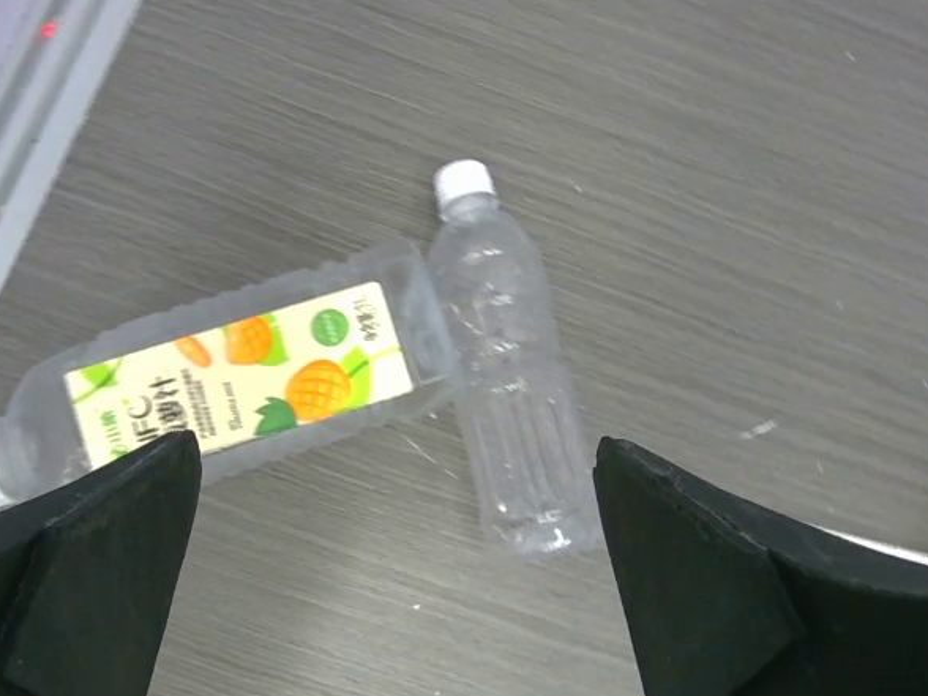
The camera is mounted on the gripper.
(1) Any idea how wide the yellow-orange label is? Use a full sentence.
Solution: The span of the yellow-orange label from edge to edge is 0.049 m.
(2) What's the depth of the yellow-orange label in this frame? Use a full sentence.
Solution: The camera is separated from the yellow-orange label by 0.289 m.
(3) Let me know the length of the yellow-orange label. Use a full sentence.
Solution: The longest visible dimension of the yellow-orange label is 0.138 m.
